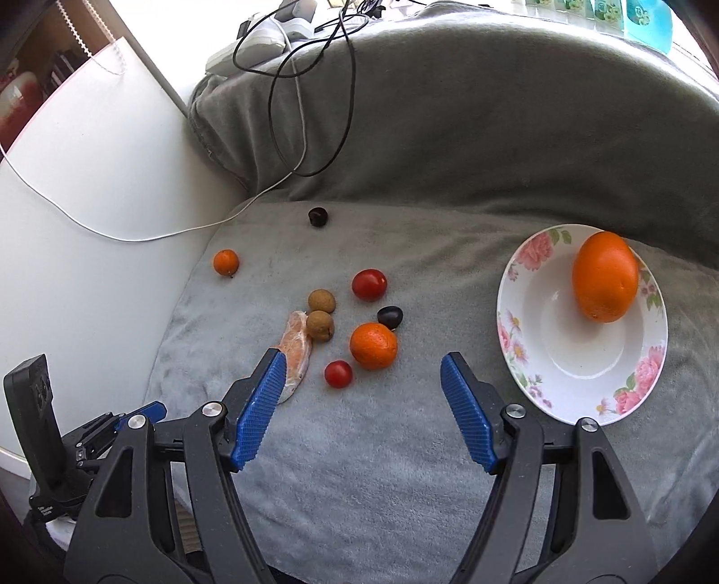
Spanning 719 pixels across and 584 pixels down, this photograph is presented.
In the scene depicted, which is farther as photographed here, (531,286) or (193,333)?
(193,333)

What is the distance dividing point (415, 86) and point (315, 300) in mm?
230

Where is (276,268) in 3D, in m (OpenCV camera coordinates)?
(-0.105, -0.018, 0.333)

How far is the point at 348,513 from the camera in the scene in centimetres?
17.7

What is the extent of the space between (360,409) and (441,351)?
87mm

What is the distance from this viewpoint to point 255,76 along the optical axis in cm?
23.7

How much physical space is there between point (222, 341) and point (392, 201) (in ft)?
0.925

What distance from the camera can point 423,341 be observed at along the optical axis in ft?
0.779

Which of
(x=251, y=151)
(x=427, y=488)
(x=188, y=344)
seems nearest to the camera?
(x=427, y=488)

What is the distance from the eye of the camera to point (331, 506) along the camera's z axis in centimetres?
18.3

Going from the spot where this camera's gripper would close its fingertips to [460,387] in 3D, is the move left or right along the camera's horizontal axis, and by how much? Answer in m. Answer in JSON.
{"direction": "right", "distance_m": 0.034}

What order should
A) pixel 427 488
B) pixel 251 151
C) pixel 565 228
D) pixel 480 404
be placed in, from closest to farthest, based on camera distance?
pixel 480 404, pixel 427 488, pixel 565 228, pixel 251 151

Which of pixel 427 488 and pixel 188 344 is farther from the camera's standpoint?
pixel 188 344

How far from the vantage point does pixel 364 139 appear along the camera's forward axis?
0.287 metres

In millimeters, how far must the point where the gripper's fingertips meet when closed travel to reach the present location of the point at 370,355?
89

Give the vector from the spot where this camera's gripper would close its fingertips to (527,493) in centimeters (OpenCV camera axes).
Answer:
(3.6, 1.1, -9.0)

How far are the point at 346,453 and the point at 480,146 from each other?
316 millimetres

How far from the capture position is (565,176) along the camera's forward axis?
0.210 meters

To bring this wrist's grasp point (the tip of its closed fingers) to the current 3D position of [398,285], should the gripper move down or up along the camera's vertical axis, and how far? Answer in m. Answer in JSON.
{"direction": "up", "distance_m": 0.034}

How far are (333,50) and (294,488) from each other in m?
0.415

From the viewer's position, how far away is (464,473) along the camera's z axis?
0.557 ft

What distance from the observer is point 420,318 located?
24.8cm

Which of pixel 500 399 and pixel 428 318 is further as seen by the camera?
pixel 428 318

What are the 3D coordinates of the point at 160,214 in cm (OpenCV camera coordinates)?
(-30.7, -10.5, 33.4)

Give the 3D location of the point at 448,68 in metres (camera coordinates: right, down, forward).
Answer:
(0.074, -0.182, 0.174)

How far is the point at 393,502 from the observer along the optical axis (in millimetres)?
173

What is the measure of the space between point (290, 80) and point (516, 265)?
0.291m
